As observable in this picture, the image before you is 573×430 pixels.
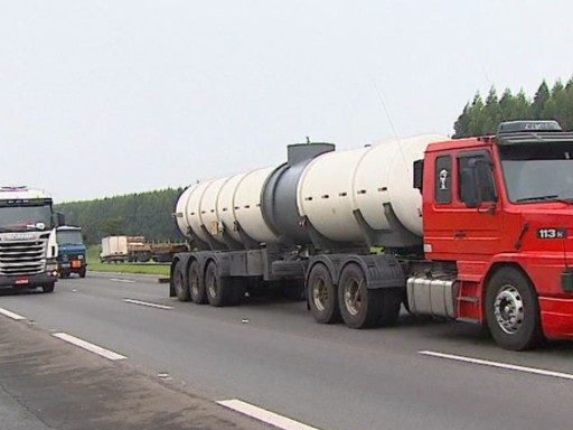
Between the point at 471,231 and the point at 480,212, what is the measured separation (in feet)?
1.23

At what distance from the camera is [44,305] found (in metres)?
23.7

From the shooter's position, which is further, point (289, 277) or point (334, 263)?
point (289, 277)

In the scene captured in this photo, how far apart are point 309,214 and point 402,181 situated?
3.11m

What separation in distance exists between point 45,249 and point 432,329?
1778 cm

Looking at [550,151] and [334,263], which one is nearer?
[550,151]

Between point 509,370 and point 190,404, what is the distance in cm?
358

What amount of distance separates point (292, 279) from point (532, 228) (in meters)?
9.12

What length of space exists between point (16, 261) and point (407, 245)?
57.1 ft

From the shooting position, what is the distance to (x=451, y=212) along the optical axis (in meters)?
12.6

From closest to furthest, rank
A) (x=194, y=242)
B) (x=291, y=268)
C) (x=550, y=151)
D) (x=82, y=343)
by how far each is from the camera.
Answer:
(x=550, y=151) < (x=82, y=343) < (x=291, y=268) < (x=194, y=242)

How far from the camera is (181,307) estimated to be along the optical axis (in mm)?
21029

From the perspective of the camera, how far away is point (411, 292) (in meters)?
13.7

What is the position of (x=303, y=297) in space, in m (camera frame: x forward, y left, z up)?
(21.98, -0.42, -2.01)

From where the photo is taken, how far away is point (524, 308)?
36.2 feet

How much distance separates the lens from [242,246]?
21271 millimetres

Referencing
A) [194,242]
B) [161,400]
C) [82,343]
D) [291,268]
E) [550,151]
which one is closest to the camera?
[161,400]

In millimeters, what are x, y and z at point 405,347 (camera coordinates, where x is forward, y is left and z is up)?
(12308, -1632, -1816)

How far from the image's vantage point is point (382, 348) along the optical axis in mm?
12306

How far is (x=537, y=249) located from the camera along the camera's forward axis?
10948 millimetres

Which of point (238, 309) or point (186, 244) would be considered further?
point (186, 244)

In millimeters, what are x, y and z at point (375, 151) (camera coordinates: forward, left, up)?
(15320, -1516, 1077)

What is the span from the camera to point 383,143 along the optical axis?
15.4 metres
